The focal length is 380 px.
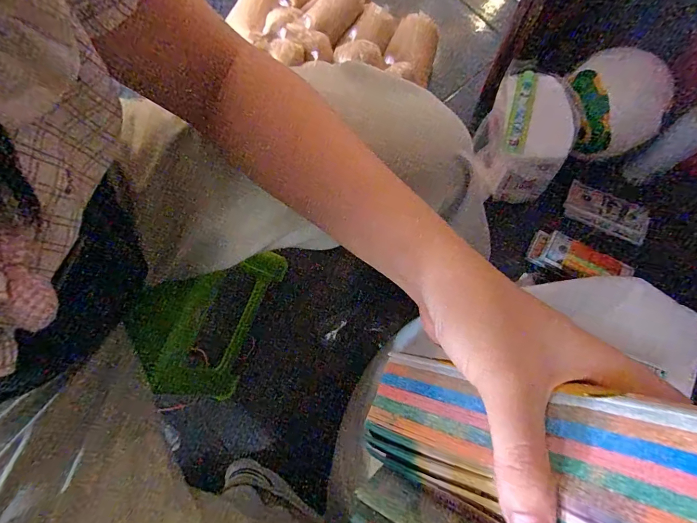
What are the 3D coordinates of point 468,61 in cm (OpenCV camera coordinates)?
(28.4, -47.1, 88.4)

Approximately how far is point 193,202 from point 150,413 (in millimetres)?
199

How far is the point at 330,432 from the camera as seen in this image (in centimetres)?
37.0

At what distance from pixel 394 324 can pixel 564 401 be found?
0.828ft

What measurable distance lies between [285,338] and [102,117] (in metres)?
0.255

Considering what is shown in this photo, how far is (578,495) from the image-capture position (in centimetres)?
12.8

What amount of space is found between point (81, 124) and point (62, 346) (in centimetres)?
21.9

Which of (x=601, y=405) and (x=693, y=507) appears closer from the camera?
(x=693, y=507)

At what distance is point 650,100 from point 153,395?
0.852m

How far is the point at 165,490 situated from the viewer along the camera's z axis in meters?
0.311

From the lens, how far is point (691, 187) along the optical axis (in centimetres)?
64.8

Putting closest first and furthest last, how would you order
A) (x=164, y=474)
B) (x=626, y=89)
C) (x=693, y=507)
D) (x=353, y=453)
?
(x=693, y=507) → (x=164, y=474) → (x=353, y=453) → (x=626, y=89)

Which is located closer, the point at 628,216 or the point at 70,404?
the point at 70,404

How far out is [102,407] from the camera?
332 millimetres

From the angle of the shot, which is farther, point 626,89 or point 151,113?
point 626,89

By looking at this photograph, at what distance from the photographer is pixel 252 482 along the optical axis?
331mm

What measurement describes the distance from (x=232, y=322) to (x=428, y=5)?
1.010 meters

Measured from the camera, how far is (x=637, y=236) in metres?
0.719

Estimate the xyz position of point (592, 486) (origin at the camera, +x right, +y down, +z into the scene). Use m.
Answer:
(0.084, 0.077, 0.126)

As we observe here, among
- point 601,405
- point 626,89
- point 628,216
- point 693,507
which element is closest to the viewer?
point 693,507

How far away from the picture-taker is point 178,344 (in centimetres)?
37.7

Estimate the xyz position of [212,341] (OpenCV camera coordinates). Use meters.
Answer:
(-0.139, 0.083, 0.388)

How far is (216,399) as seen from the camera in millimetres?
369
